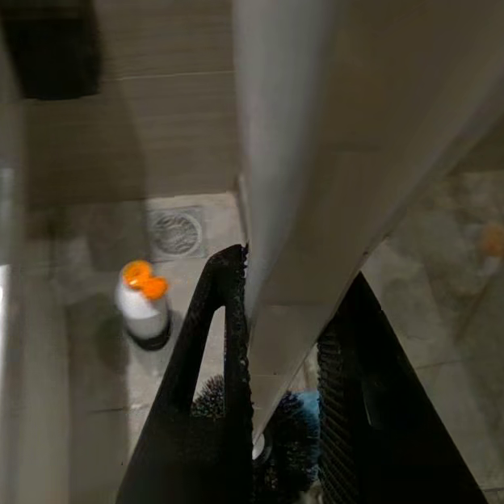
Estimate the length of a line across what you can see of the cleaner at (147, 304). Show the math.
Real size ~ 5.7 cm
Edges: (118, 307), (168, 303)
Apparent size = sqrt((168 - 118)**2 + (307 - 303)**2) = 50 px
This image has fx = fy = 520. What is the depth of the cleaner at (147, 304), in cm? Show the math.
Distance = focal length * real size / apparent size = 520 * 5.7 / 50 = 59.3 cm
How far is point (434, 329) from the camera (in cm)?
82.8
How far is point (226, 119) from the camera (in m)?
0.748
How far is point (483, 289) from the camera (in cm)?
86.3
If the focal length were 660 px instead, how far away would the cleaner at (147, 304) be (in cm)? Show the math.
Distance = focal length * real size / apparent size = 660 * 5.7 / 50 = 75.2 cm
